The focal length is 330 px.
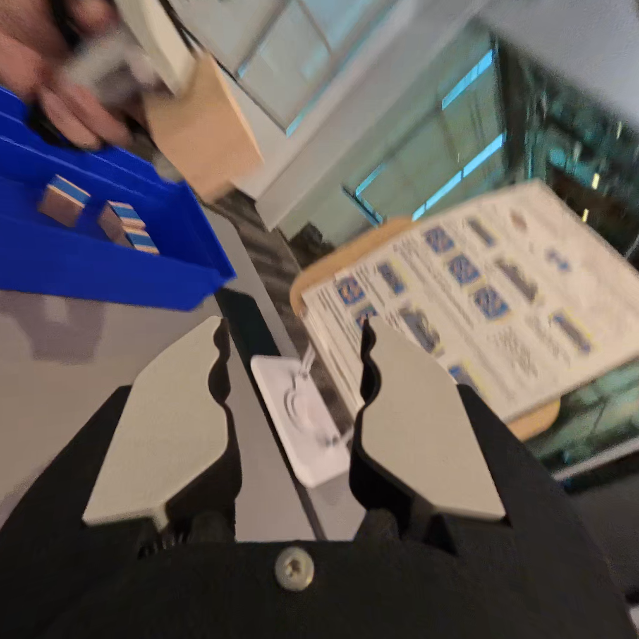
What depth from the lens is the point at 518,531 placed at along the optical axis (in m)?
0.059

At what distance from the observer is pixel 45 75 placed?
0.703 ft

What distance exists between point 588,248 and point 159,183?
65.0 centimetres

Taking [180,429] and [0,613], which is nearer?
[0,613]

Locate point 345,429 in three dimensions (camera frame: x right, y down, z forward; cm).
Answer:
(14.8, 68.6, 202.7)

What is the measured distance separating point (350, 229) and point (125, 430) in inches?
197.06

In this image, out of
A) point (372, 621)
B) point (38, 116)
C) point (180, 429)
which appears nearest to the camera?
point (372, 621)

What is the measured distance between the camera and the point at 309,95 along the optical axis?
3.147 metres

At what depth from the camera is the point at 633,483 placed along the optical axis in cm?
65.3

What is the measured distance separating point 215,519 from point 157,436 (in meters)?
0.026

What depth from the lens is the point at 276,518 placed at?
39.6cm

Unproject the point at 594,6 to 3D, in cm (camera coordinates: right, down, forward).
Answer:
(180.1, -205.2, 245.2)

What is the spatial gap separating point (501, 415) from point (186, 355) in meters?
0.403

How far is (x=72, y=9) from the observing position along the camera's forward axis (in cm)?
16.8

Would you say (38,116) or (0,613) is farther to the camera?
(38,116)

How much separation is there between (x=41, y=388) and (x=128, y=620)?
1.105ft

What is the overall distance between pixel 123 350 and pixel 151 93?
304 mm

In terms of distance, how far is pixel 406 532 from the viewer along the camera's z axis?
67 mm

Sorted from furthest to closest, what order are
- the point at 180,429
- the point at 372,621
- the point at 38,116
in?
the point at 38,116
the point at 180,429
the point at 372,621

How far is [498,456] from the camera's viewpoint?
0.073 meters

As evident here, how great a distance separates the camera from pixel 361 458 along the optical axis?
7.1cm

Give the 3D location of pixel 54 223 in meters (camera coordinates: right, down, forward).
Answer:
(-0.347, -0.123, 0.419)
